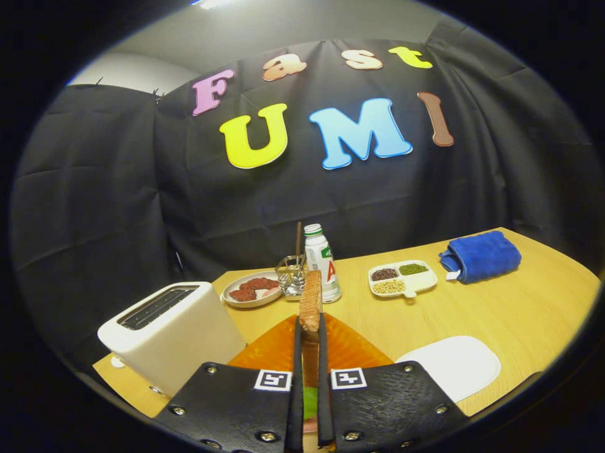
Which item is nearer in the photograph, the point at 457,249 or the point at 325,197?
the point at 457,249

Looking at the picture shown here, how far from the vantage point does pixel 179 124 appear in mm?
760

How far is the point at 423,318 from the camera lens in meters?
0.286

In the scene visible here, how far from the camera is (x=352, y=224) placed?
2.373ft

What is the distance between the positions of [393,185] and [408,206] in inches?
4.08

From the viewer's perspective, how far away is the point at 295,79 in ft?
2.185

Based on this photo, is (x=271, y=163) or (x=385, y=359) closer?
(x=385, y=359)

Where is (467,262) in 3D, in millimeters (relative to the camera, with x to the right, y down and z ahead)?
(367, 92, 334)

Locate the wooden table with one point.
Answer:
[508,308]

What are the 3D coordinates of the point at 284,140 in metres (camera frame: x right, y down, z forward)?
(-0.074, -0.388, 0.731)

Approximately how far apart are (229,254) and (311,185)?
48.4cm

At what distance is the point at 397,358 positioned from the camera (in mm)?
215

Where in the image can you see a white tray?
(454,364)

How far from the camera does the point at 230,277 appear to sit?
0.726 metres

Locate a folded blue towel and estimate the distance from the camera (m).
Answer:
[480,256], 0.327 m

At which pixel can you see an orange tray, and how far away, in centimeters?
(275,349), 8.9 centimeters

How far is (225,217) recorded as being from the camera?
0.811 m

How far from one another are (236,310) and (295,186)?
52.7cm

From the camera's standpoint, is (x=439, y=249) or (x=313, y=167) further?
(x=313, y=167)

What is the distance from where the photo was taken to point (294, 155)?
0.729m

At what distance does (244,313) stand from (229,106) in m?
0.960

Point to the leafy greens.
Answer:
[310, 401]
